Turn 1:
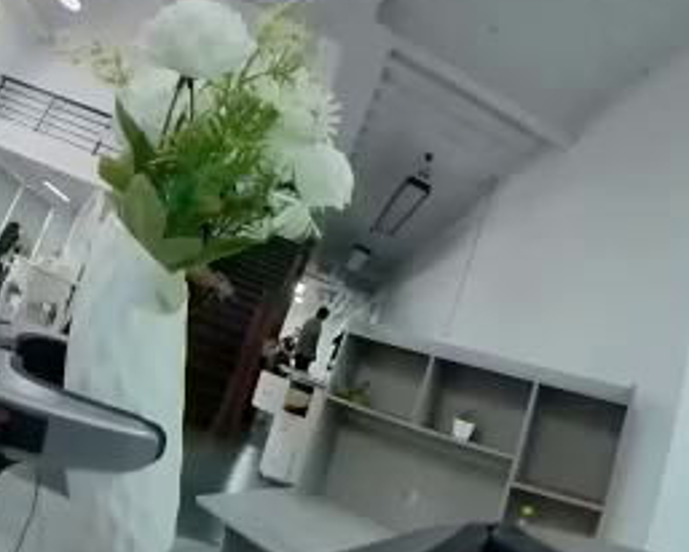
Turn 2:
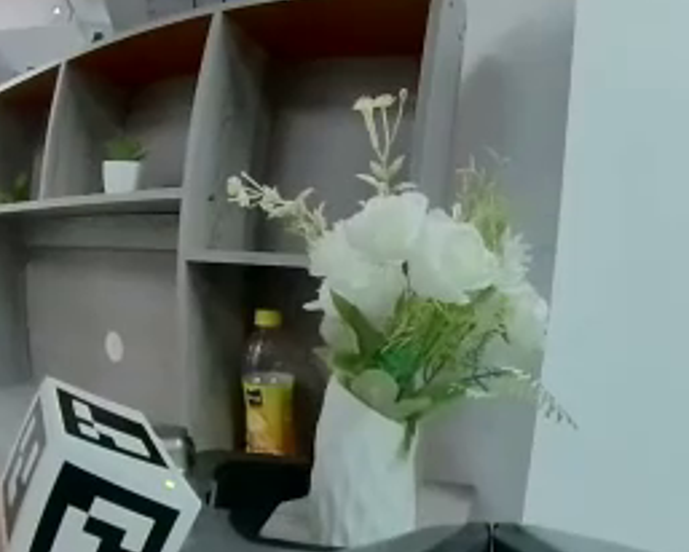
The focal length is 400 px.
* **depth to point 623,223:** 1.3 feet
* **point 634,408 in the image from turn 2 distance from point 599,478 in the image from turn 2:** 0.4 feet
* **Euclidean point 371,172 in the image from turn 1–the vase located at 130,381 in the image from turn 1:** 11.7 feet
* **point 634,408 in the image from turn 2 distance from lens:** 1.4 feet
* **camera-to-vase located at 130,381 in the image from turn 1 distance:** 0.7 feet
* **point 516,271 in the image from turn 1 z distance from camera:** 6.6 feet
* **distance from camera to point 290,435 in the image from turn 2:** 1.7 feet
